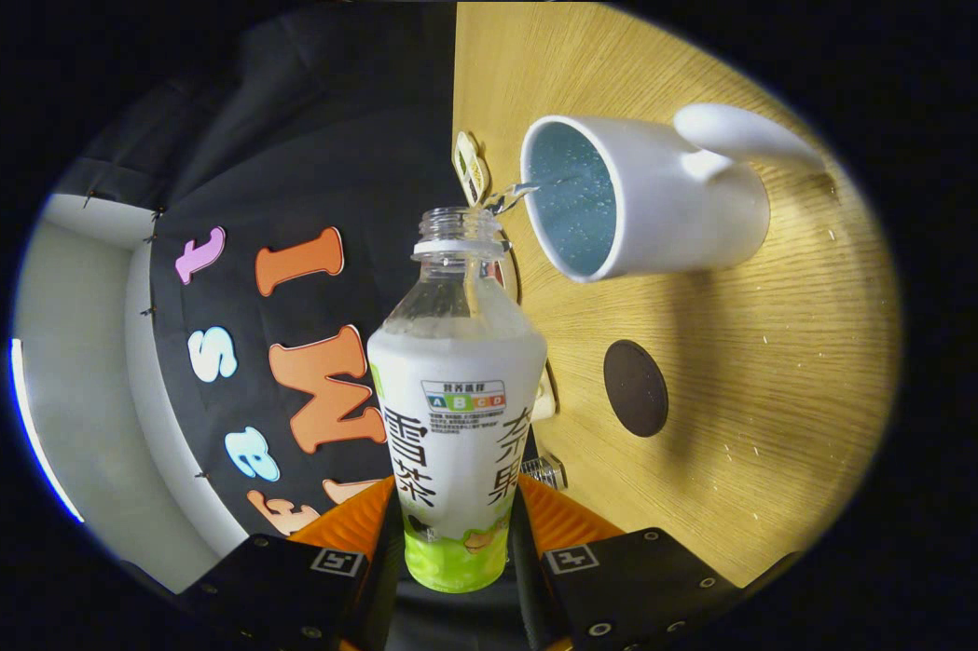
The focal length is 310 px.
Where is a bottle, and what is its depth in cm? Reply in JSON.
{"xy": [454, 347], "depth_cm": 7.7}
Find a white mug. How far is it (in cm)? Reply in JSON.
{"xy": [649, 201], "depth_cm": 6.9}
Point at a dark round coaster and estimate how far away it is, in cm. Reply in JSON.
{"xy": [637, 392], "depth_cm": 24.1}
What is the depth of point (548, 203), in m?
0.125
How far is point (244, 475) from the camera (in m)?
0.809
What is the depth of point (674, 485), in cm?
18.7
